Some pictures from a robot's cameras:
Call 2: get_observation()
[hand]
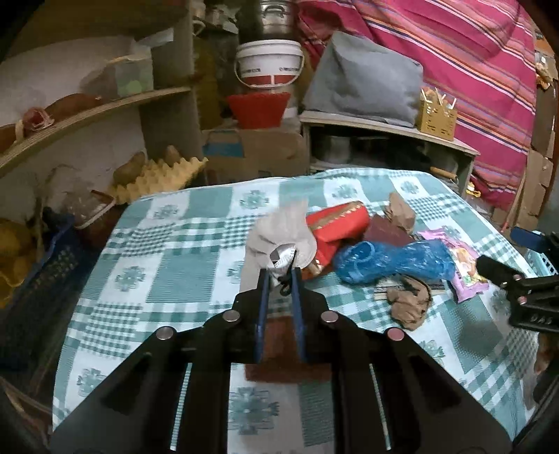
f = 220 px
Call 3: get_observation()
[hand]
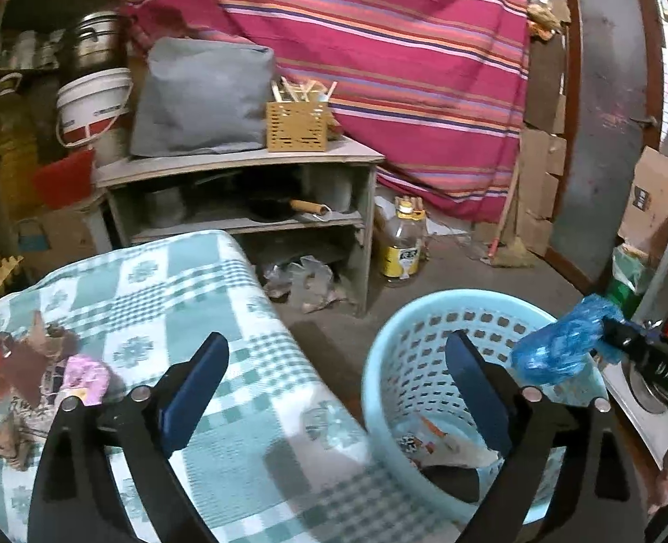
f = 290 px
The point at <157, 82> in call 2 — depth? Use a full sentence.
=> Seen from the camera, the point at <157, 82> in call 2 lies at a depth of 53.4cm.
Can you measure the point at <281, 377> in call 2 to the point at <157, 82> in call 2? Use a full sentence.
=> The straight-line distance between the point at <281, 377> in call 2 and the point at <157, 82> in call 2 is 83.4cm.
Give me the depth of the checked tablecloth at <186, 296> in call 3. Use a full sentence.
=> From where the picture was taken, the checked tablecloth at <186, 296> in call 3 is about 30.4cm away.
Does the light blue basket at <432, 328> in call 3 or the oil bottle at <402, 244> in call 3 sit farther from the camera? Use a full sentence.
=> In terms of distance to the camera, between the light blue basket at <432, 328> in call 3 and the oil bottle at <402, 244> in call 3 the larger belongs to the oil bottle.
